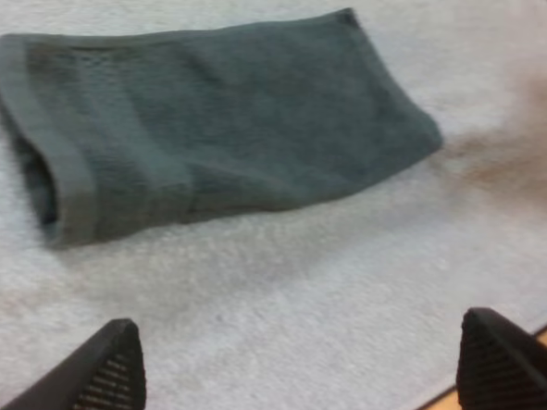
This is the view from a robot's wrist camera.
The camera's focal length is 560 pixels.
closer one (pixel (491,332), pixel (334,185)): Pixel (491,332).
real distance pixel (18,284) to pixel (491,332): 26.6 cm.
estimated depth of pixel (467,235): 45.8 cm.
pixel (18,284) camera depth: 29.5 cm.
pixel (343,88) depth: 45.2 cm.
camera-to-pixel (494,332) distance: 8.7 cm.
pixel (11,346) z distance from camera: 28.3 cm.
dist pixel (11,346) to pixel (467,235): 34.0 cm.
